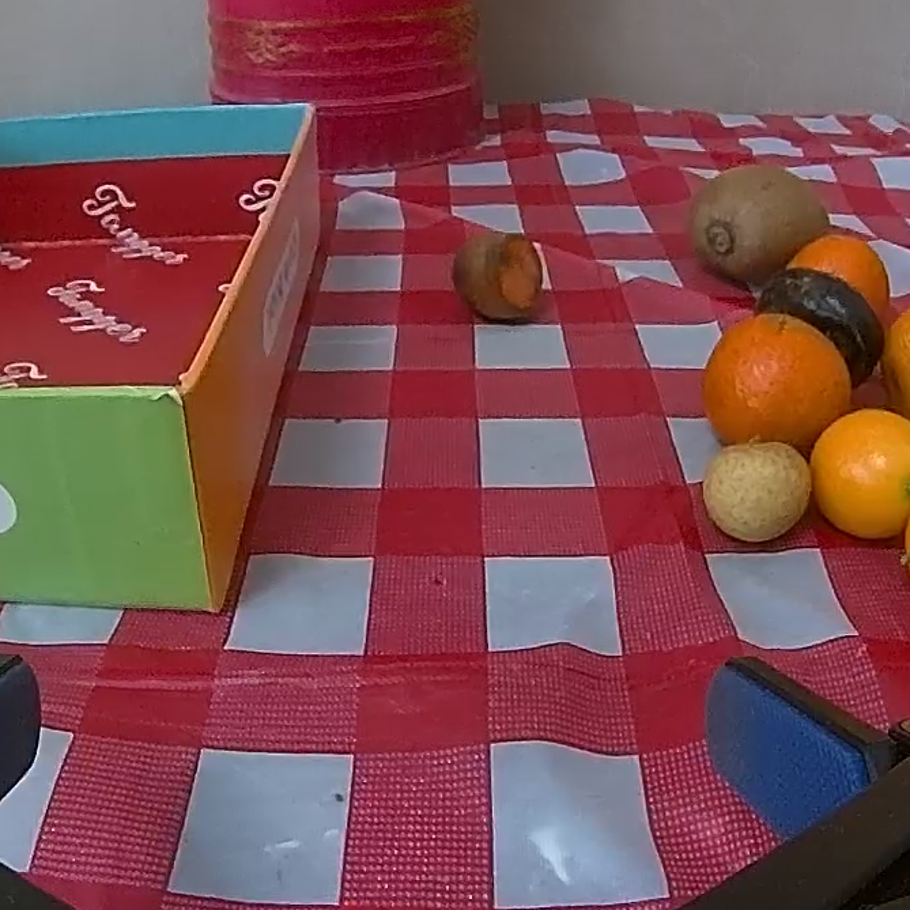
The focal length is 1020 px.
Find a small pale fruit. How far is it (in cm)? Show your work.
Location: (758, 489)
Edge pixels: (756, 442), (756, 542)
Apparent size = 542 - 442 = 100 px
Actual size ~ 2.4 cm
Depth = focal length * actual size / apparent size = 1020 * 2.4 / 100 = 24.5 cm
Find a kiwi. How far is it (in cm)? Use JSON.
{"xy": [751, 218], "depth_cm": 34.7}
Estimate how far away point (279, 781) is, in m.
0.18
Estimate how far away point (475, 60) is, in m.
0.52
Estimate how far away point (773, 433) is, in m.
0.25
